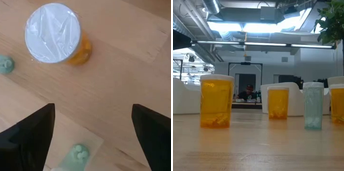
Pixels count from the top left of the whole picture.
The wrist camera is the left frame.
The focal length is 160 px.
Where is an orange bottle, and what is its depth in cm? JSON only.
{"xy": [55, 34], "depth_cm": 11.7}
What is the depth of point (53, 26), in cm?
11.7
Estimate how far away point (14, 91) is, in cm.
20.5
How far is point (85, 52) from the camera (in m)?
0.164
